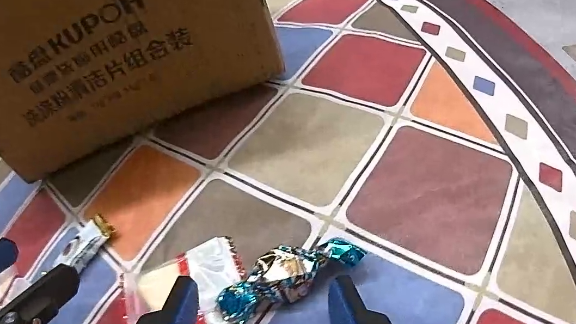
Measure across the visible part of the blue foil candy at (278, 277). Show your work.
Real span: about 5.8 cm
Edge pixels: (221, 312), (344, 239)
Span in the image = sqrt((344 - 221)^2 + (312 - 239)^2) = 143 px
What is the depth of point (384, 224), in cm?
14.0
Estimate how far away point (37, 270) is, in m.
0.19
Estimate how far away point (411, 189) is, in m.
0.14
